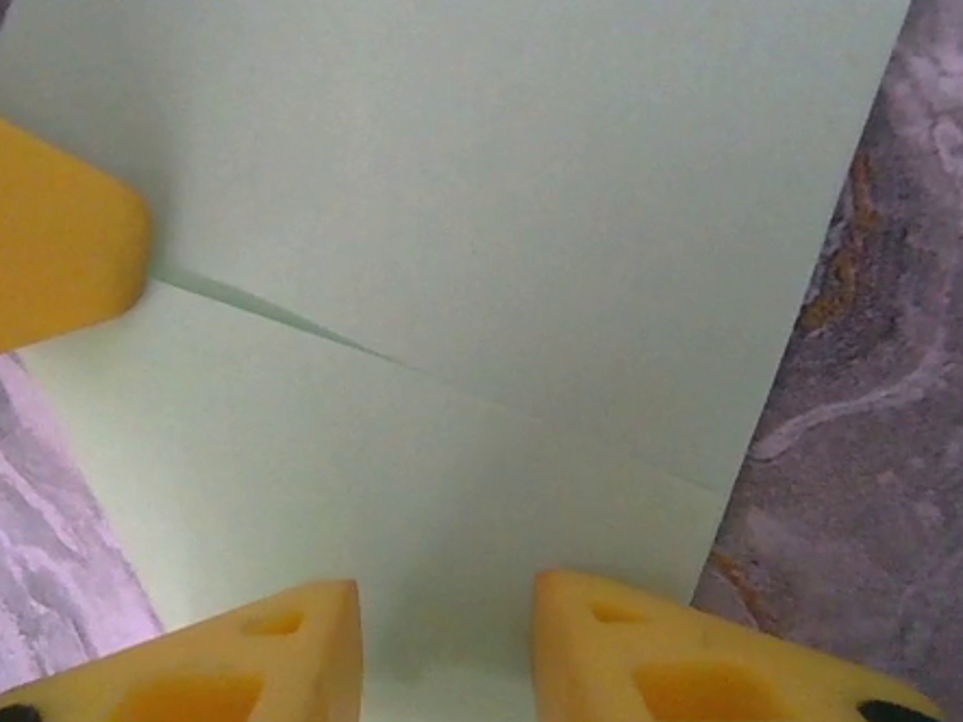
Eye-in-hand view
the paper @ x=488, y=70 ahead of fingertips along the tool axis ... 3 centimeters
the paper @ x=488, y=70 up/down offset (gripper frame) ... 5 centimeters up
